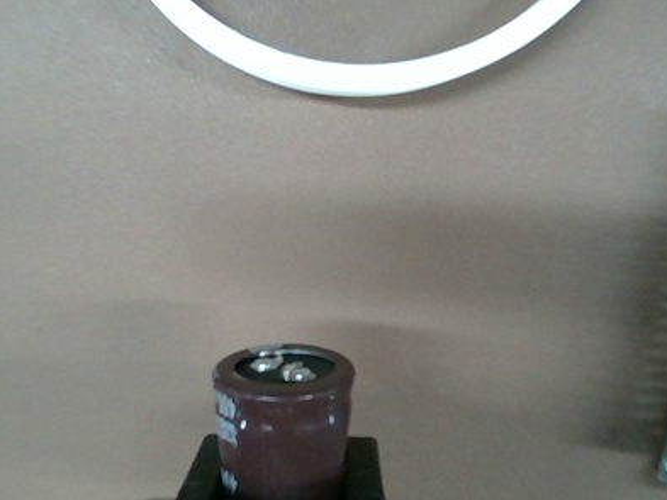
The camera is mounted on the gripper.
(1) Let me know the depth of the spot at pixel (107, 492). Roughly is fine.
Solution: roughly 22 centimeters
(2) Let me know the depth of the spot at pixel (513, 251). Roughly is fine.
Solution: roughly 21 centimeters
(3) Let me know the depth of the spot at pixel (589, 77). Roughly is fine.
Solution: roughly 20 centimeters
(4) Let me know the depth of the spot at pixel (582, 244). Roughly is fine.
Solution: roughly 21 centimeters
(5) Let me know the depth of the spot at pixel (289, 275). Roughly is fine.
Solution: roughly 21 centimeters
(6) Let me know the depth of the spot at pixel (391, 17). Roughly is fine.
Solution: roughly 20 centimeters
